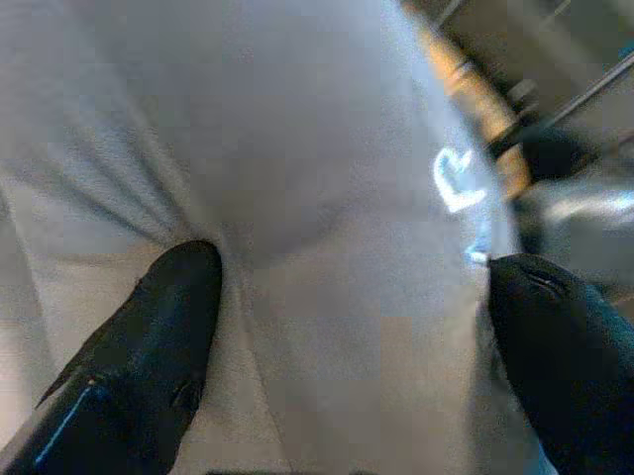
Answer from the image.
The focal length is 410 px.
<question>How far back from the lens is point (87, 195), in centimetres? Digits only.</question>
<answer>9.3</answer>
<question>Give the 3D distance separating point (477, 221) and point (515, 422). Use centimetres. Digits only.</question>
<answer>4.2</answer>
<question>Quick one: depth of point (86, 179), in centimetres? Digits only.</question>
<answer>9.1</answer>
<question>Depth reading at point (350, 405), in centimetres? Digits only.</question>
<answer>8.1</answer>
<question>How far into the scene is point (477, 221), counting from the camera, in centimetres? Digits only.</question>
<answer>9.2</answer>
